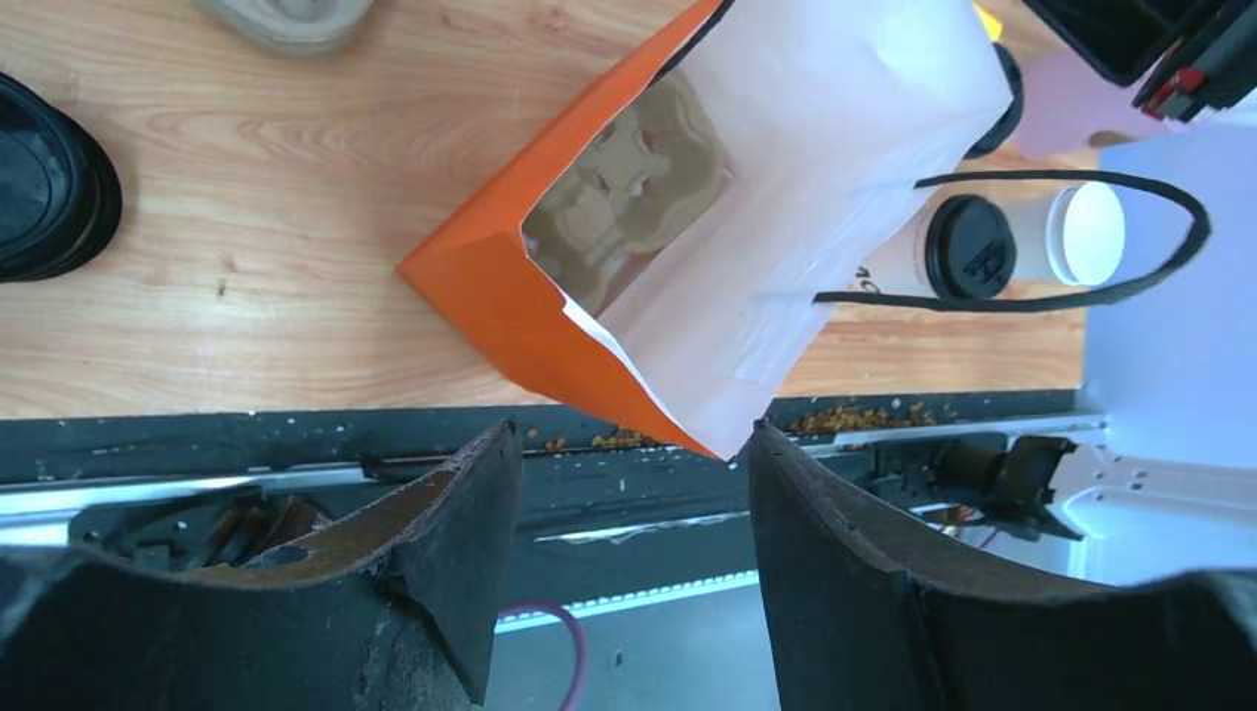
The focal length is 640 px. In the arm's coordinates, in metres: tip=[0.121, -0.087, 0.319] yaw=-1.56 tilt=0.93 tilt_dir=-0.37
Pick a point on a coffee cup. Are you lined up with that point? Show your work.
Coffee cup: pixel (949, 258)
Spot straight below the gripper: (427, 363)
Offset right in the picture ≈ 0.364 m
Offset up in the picture ≈ 0.081 m
Picture right, in the arm's axes = (cos(yaw), sin(yaw)) = (cos(-1.56), sin(-1.56)) = (0.011, -1.000)
Picture up, in the arm's axes = (-sin(yaw), cos(yaw)) = (1.000, 0.011)
Move = offset right * picture right + offset up * picture up = 0.364 * (0.011, -1.000) + 0.081 * (1.000, 0.011) = (0.085, -0.363) m
Target = tip + move = (0.121, -0.087) + (0.085, -0.363) = (0.206, -0.450) m
Distance to move = sqrt(0.085^2 + (-0.363)^2) = 0.373 m
Lined up (within 0.02 m)? 0.373 >= 0.02, so no
